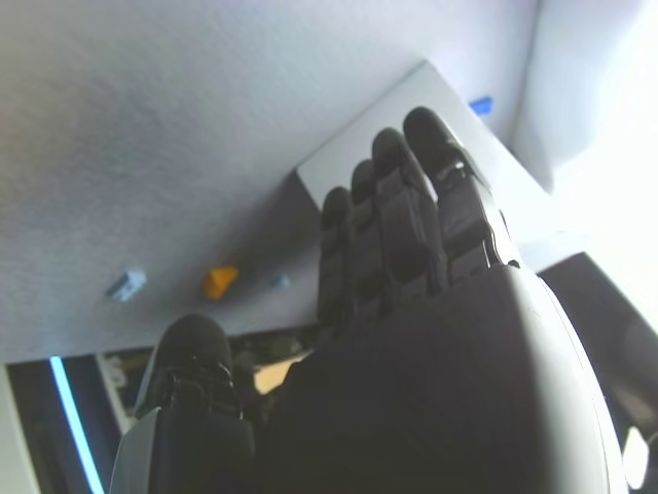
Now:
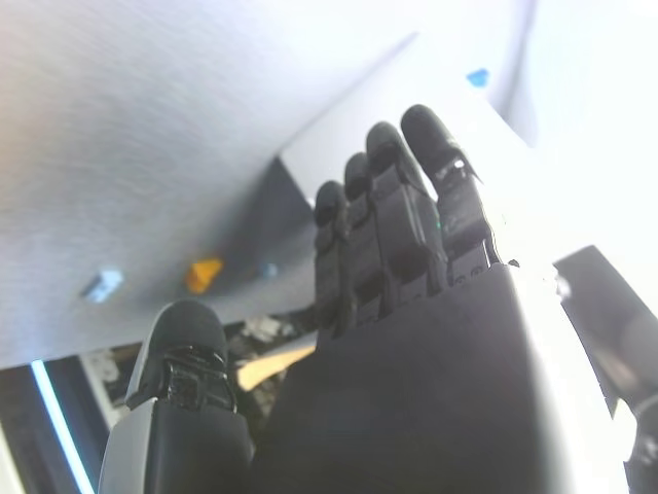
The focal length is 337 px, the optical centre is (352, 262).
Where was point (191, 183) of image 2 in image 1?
[215, 193]
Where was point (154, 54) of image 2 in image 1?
[191, 77]
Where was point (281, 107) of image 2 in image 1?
[299, 126]
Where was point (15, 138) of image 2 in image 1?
[68, 146]
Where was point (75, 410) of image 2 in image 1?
[90, 410]
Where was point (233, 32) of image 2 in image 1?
[260, 60]
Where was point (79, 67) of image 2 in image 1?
[128, 87]
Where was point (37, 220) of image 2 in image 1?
[78, 220]
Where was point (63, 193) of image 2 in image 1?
[102, 197]
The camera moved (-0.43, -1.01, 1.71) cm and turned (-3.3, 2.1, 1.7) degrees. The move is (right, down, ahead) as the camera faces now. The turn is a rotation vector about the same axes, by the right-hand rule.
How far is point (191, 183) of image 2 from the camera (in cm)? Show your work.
In image 1: (215, 193)
Lens distortion: small
Corrected for the turn = (215, 193) rotated by (3.3, -2.1, -1.7) degrees = (196, 176)
Parallax in y = 176 - 183 = -7 px, too small to triangulate
Depth by eye ≈ 25.6 cm
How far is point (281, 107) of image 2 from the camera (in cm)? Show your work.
In image 1: (299, 126)
Lens distortion: small
Corrected for the turn = (299, 126) rotated by (3.3, -2.1, -1.7) degrees = (280, 104)
Parallax in y = 104 - 107 = -3 px, too small to triangulate
Depth by eye ≈ 24.0 cm
